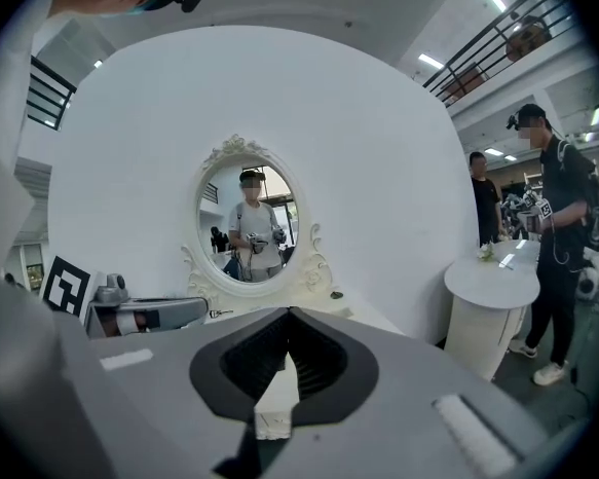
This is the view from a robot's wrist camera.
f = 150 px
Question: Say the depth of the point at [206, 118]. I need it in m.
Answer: Looks like 0.564m.

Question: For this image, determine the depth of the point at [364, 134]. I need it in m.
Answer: The depth is 0.703m.

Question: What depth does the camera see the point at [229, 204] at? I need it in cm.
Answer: Its depth is about 65.2cm.

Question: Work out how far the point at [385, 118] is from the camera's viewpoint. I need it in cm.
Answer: 72.7cm, roughly.

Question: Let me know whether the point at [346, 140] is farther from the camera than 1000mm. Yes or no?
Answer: No

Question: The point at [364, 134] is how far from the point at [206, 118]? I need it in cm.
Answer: Roughly 81.6cm in a straight line.

